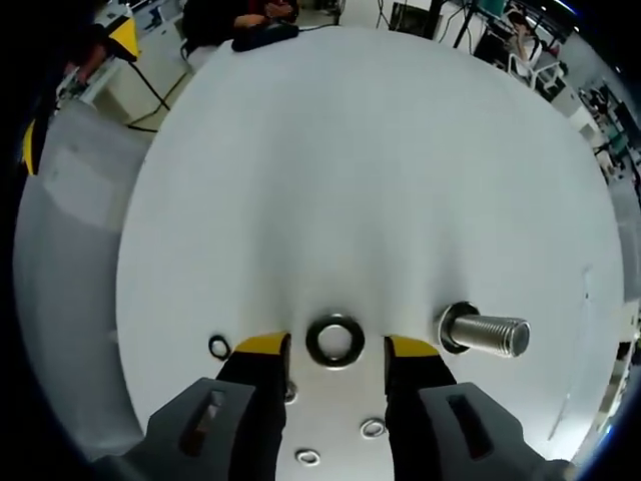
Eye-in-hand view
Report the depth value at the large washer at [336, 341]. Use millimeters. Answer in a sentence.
The large washer at [336, 341] lies at roughly 122 millimeters from the camera.
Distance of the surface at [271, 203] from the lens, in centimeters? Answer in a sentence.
In camera coordinates, the surface at [271, 203] has a depth of 14.3 centimeters.
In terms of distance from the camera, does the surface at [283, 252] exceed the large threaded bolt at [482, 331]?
Yes.
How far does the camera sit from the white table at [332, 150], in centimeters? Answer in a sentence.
The camera is separated from the white table at [332, 150] by 15.2 centimeters.
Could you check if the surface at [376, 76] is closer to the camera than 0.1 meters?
No.
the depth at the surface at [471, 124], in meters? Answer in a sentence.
The depth of the surface at [471, 124] is 0.164 meters.
